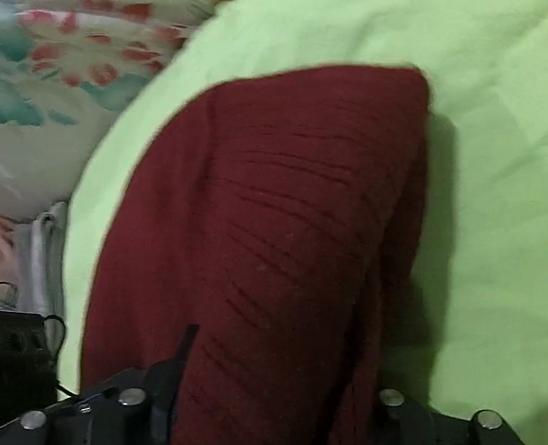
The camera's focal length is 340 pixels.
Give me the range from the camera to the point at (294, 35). 8 in
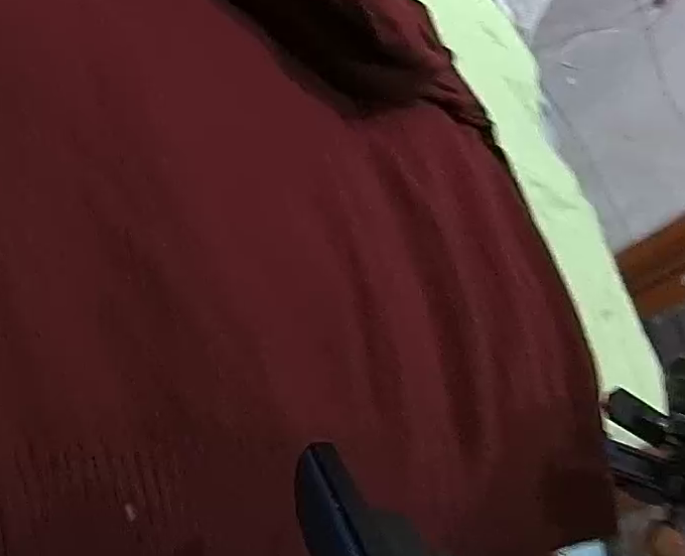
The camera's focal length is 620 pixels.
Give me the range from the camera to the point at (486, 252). 15 in
